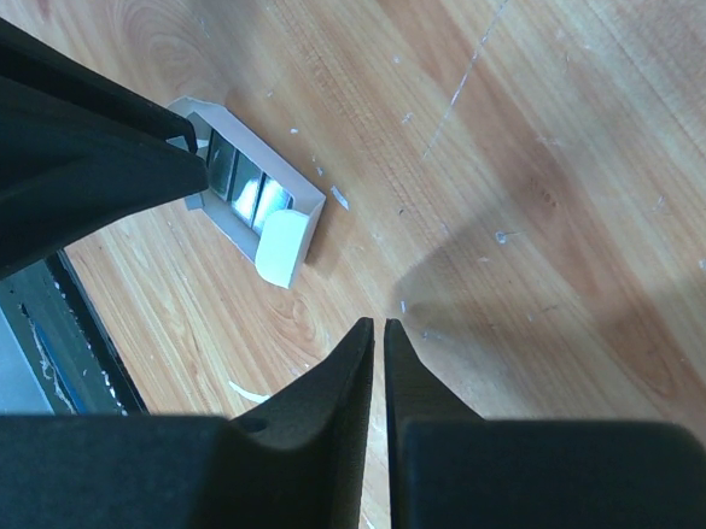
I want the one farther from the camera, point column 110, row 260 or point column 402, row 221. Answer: point column 110, row 260
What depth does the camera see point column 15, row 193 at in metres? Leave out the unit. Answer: 0.139
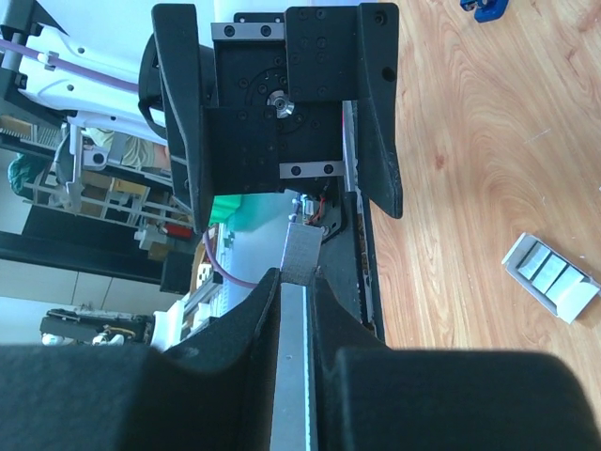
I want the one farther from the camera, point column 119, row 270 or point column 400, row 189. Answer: point column 119, row 270
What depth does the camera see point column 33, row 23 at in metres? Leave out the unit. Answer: 0.354
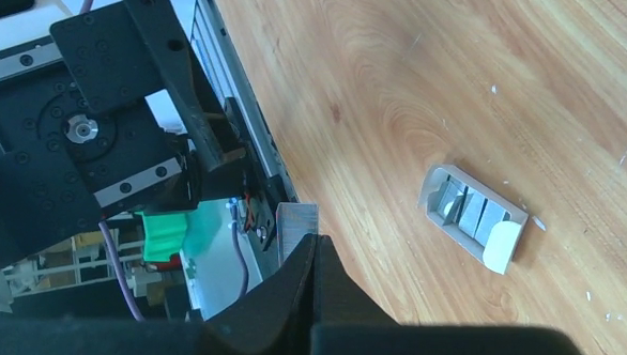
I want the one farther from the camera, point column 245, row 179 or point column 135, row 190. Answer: point column 245, row 179
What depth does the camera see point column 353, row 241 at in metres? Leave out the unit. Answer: 0.371
